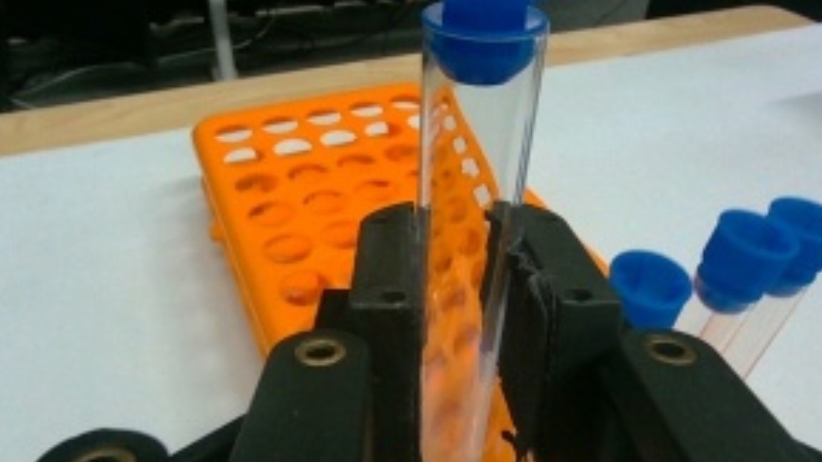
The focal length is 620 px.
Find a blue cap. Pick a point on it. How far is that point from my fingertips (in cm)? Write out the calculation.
Where the fingertips would meet: at (456, 271), depth ~ 11.2 cm
Blue cap: at (817, 228), depth ~ 13.5 cm
Forward = object depth - fingertip depth = 13.5 - 11.2 = 2.3 cm
Right of the fingertips ~ 8.2 cm
Down from the fingertips ~ -0.8 cm
Total distance = sqrt(forward**2 + right**2 + down**2) = sqrt(2.3**2 + 8.2**2 + (-0.8)**2) = 8.6 cm
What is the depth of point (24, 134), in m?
0.402
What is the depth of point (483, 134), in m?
0.068
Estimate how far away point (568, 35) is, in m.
0.575
